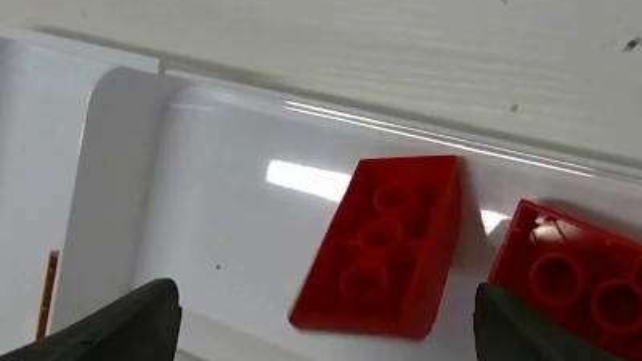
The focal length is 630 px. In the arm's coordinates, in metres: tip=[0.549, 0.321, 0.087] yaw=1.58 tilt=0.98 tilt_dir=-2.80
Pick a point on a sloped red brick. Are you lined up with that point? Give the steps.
Sloped red brick: at (384, 247)
Spot straight below the gripper: (373, 287)
Offset right in the picture ≈ 0.003 m
Offset up in the picture ≈ 0.011 m
Picture right, in the arm's axes = (cos(yaw), sin(yaw)) = (cos(1.58), sin(1.58)) = (-0.009, 1.000)
Picture up, in the arm's axes = (-sin(yaw), cos(yaw)) = (-1.000, -0.009)
Move = offset right × picture right + offset up × picture up = 0.003 × (-0.009, 1.000) + 0.011 × (-1.000, -0.009) = (-0.011, 0.003) m
Target = tip + move = (0.549, 0.321) + (-0.011, 0.003) = (0.538, 0.324) m
Length of the move = √((-0.011)² + 0.003²) = 0.011 m
Lined up (within 0.02 m)? 0.011 < 0.02, so yes
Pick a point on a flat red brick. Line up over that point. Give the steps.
Flat red brick: at (639, 307)
Spot straight below the gripper: (373, 287)
Offset right in the picture ≈ 0.067 m
Offset up in the picture ≈ -0.003 m
Picture right, in the arm's axes = (cos(yaw), sin(yaw)) = (cos(1.58), sin(1.58)) = (-0.009, 1.000)
Picture up, in the arm's axes = (-sin(yaw), cos(yaw)) = (-1.000, -0.009)
Move = offset right × picture right + offset up × picture up = 0.067 × (-0.009, 1.000) + (-0.003) × (-1.000, -0.009) = (0.002, 0.067) m
Target = tip + move = (0.549, 0.321) + (0.002, 0.067) = (0.551, 0.388) m
Length of the move = √(0.002² + 0.067²) = 0.067 m
Lined up to begin with (within 0.02 m)? 0.067 ≥ 0.02, so no
